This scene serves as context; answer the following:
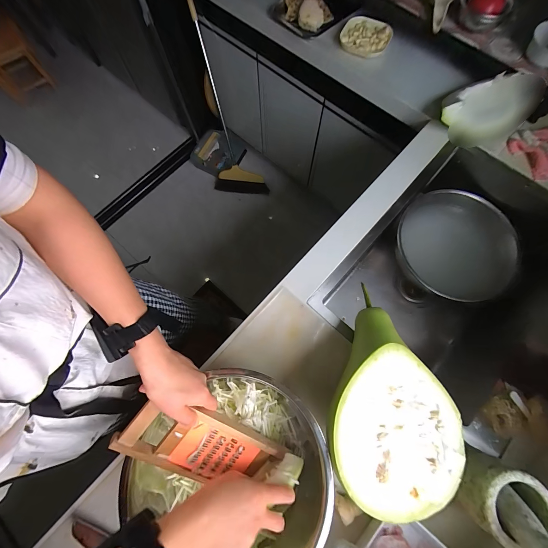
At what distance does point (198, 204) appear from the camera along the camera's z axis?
169.2 cm

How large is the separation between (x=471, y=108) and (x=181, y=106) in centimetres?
126.2

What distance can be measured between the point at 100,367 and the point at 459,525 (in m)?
0.663

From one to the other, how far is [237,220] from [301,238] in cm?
44.2

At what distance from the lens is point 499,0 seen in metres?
0.619

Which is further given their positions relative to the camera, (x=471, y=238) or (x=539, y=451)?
(x=471, y=238)

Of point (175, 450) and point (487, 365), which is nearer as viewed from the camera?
point (175, 450)

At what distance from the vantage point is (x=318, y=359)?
51.9cm

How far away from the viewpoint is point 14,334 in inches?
7.86

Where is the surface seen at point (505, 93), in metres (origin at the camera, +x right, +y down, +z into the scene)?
(0.576, -0.450, 0.633)

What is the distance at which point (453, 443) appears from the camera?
38.7cm

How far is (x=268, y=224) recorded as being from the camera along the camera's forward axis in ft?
5.472

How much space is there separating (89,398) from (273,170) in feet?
4.703

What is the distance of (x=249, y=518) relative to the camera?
1.046 ft

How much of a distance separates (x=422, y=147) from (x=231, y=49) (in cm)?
87.7

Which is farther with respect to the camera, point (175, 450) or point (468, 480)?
point (468, 480)

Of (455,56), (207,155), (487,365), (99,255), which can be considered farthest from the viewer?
(207,155)

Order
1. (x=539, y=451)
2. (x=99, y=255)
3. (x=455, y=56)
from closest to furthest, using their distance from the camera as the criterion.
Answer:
(x=99, y=255), (x=539, y=451), (x=455, y=56)

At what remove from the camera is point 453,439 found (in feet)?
1.275

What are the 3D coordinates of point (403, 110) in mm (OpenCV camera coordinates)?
(386, -488, 759)

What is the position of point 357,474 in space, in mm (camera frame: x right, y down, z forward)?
(113, 273, 346)

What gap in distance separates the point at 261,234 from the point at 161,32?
1049 mm

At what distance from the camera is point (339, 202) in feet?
4.491
